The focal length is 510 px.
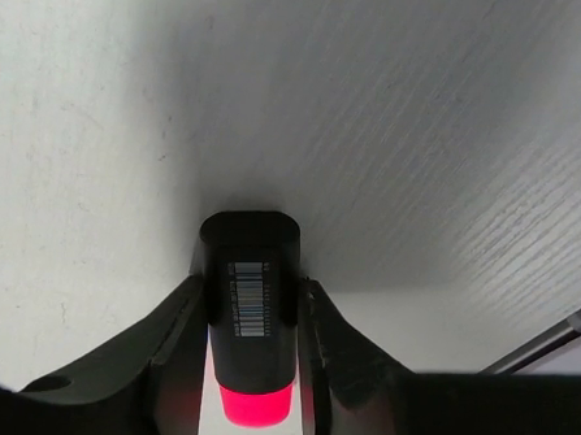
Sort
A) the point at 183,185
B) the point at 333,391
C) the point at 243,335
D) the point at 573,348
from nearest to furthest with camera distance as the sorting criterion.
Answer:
the point at 333,391 < the point at 183,185 < the point at 243,335 < the point at 573,348

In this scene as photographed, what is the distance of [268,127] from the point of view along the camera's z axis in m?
0.11

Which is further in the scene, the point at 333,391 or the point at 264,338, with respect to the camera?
the point at 264,338

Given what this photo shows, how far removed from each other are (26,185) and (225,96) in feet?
0.18

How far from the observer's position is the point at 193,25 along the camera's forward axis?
0.09 meters

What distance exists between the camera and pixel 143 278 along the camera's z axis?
145 mm

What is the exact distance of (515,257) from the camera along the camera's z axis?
14.3cm

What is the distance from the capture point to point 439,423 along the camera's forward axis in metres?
0.03

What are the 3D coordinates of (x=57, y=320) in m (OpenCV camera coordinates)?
(-0.075, 0.033, 0.161)

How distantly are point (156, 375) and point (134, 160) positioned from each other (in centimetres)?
5.2

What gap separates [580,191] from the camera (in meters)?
0.12

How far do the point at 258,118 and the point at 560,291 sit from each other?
0.11m

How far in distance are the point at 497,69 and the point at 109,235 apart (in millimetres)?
97

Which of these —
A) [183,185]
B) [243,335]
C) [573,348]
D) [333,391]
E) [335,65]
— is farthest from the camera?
[573,348]

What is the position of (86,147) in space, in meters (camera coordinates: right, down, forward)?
(-0.044, -0.015, 0.108)

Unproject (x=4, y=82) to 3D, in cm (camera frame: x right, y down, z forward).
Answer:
(-5.5, -2.6, 9.6)

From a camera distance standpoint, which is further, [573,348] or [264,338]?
[573,348]

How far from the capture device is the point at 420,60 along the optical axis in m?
0.10

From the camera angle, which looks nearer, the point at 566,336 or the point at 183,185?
the point at 183,185

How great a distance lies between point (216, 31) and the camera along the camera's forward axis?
9.0 cm

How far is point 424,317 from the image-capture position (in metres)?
0.17

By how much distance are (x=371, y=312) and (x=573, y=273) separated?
60mm
